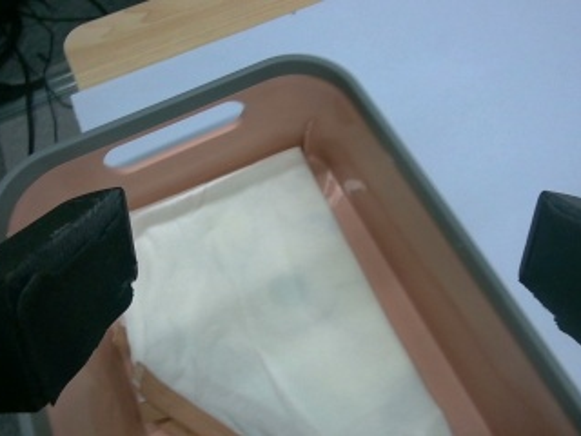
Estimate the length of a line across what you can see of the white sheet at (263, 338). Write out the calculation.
True size: about 13.1 cm
Endpoints: (173, 388), (366, 283)
Apparent size = sqrt((366 - 173)^2 + (388 - 283)^2) = 220 px
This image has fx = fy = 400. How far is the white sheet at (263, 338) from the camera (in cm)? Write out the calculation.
Distance = focal length * true size / apparent size = 400 * 13.1 / 220 = 23.8 cm
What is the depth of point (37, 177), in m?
0.200
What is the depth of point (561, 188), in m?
0.281
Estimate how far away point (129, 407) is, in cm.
22.1
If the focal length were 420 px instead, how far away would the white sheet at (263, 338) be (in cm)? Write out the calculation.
Distance = focal length * true size / apparent size = 420 * 13.1 / 220 = 25.0 cm
